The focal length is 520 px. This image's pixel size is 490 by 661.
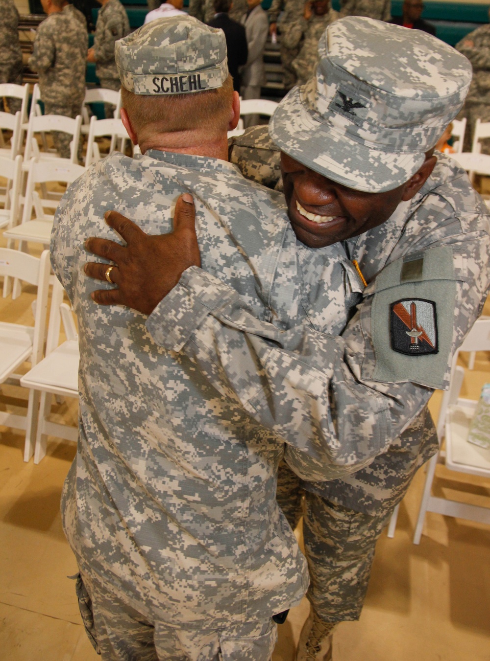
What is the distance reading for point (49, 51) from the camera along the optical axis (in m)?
5.46

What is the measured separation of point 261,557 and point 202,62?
0.99m

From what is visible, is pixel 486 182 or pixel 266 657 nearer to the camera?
pixel 266 657

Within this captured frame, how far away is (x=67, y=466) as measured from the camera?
2736mm

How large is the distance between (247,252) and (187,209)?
12cm

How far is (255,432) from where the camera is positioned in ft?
3.36

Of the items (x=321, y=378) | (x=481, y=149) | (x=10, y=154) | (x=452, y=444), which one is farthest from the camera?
(x=481, y=149)

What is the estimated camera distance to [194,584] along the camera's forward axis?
3.47ft

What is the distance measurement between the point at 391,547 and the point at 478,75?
5.62 meters

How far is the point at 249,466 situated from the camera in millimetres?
1033

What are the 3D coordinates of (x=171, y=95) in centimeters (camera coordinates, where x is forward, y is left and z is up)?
(92, 13, 42)

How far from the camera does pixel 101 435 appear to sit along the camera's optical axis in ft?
3.60

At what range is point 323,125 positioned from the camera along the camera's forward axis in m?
0.92

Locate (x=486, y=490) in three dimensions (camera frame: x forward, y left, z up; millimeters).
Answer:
(2730, -1264, -840)

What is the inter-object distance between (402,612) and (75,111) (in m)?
5.95

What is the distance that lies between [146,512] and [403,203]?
2.68 feet

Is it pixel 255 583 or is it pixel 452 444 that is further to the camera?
pixel 452 444

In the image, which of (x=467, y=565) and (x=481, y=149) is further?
(x=481, y=149)

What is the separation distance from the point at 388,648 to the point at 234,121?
2.00 metres

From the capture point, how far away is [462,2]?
8633mm

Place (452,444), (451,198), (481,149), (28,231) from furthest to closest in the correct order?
(481,149) > (28,231) > (452,444) > (451,198)

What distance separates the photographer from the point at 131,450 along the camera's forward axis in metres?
1.03

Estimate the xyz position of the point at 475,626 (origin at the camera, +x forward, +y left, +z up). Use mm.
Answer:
(2105, -929, -1195)
